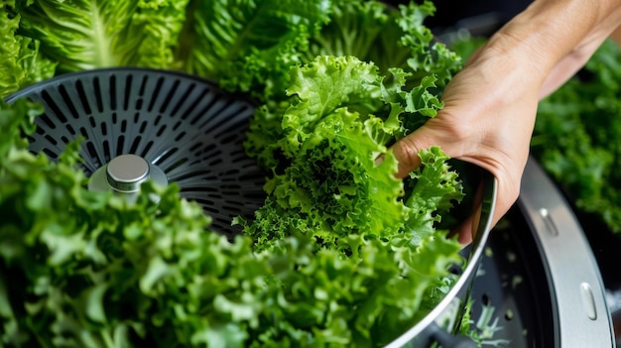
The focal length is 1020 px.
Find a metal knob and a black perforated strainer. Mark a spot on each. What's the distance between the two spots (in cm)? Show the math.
Metal knob: at (127, 176), depth ≈ 72.1 cm
Black perforated strainer: at (155, 132), depth ≈ 80.2 cm
Gap in the image plane ≈ 3.5 cm
Depth gap = 80.2 − 72.1 = 8.1 cm
Total distance = √(gap in the image plane² + depth gap²) = √(3.5² + 8.1²) = 8.8 cm
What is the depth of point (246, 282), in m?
0.619
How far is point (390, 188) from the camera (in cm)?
69.9
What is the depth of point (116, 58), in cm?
90.0
